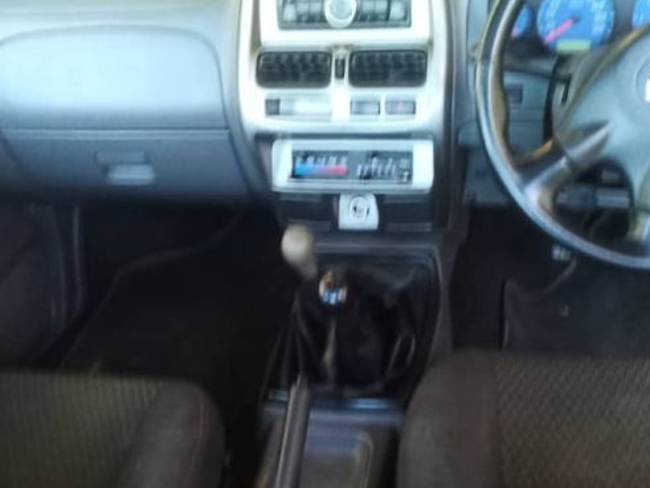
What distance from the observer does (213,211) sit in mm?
2103

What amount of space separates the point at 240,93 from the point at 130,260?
85 centimetres

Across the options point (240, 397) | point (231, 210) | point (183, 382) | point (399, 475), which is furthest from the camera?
point (231, 210)

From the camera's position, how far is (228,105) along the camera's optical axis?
4.54ft

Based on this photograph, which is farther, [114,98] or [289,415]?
[114,98]

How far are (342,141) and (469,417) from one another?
446 mm

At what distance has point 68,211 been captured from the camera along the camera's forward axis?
6.47 ft

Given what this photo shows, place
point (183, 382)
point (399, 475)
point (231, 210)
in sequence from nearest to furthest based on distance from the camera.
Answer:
point (399, 475) → point (183, 382) → point (231, 210)

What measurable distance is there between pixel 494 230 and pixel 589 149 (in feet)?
2.74

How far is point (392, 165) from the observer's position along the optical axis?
1337 millimetres

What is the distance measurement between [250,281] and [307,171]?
0.71m

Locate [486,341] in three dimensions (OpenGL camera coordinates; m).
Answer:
(0.32, -0.19, -1.76)

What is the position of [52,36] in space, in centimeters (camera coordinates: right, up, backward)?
(-43, 32, -143)

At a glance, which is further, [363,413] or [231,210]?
[231,210]

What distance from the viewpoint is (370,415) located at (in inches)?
52.5

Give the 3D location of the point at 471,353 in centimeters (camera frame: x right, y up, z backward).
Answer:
(21, -15, -124)

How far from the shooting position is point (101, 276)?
2.04m

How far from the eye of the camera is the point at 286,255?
4.05 feet

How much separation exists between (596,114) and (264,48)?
0.49 metres

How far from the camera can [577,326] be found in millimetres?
1734

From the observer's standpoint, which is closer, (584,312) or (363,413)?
(363,413)

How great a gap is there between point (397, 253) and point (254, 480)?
1.51ft

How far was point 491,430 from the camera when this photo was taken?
1138mm
